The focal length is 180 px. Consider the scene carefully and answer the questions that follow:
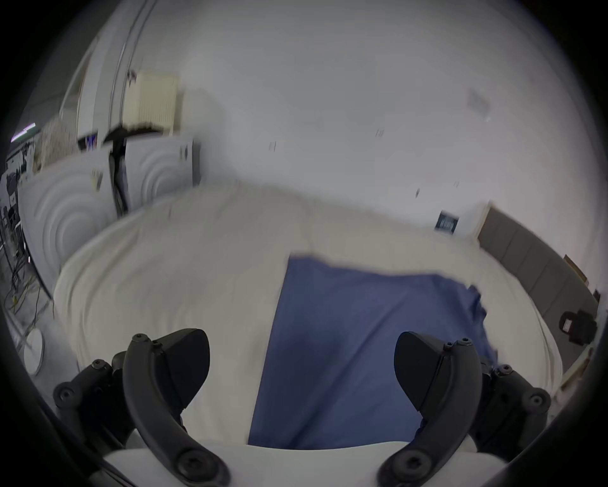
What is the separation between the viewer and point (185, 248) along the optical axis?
0.449m

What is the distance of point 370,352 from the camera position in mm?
287

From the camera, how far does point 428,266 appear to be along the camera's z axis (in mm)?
563

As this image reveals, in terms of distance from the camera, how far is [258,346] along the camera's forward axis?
0.272m

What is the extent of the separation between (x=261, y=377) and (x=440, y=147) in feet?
4.458

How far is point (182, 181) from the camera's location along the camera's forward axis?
1.038 m

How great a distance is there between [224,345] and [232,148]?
1258mm

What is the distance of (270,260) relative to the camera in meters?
0.473

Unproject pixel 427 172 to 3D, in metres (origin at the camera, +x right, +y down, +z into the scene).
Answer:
(0.783, -0.456, 0.911)

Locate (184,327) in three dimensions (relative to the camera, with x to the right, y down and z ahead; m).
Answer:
(-0.222, 0.153, 0.263)

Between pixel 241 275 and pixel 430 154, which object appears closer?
pixel 241 275

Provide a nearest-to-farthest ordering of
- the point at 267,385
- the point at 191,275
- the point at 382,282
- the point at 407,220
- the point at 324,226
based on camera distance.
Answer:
the point at 267,385
the point at 191,275
the point at 382,282
the point at 324,226
the point at 407,220

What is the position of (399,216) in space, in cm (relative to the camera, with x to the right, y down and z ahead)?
(63.4, -18.4, 108.8)

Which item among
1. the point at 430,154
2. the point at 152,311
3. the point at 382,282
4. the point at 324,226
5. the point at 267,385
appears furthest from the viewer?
the point at 430,154

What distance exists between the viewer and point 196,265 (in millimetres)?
404

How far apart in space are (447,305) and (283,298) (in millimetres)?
470

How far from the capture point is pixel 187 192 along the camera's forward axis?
2.727 feet

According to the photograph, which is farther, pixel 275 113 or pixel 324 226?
pixel 275 113

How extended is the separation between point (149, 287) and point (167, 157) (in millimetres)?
965

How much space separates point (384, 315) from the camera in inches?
14.35

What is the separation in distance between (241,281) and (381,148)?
1039 mm

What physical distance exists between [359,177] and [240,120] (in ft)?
2.931
